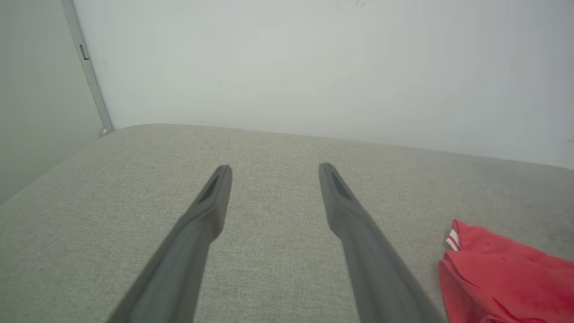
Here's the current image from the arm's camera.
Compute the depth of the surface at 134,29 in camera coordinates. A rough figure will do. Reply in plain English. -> 53cm, roughly.
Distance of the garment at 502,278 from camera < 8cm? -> no
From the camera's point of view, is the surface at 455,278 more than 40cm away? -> no
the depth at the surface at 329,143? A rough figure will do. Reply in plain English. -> The camera is 44cm from the surface at 329,143.
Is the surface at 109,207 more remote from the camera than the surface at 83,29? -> no
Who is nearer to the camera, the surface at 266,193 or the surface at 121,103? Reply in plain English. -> The surface at 266,193 is nearer the lens.
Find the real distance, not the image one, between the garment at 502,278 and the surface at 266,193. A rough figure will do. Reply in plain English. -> Around 24cm, point to point.
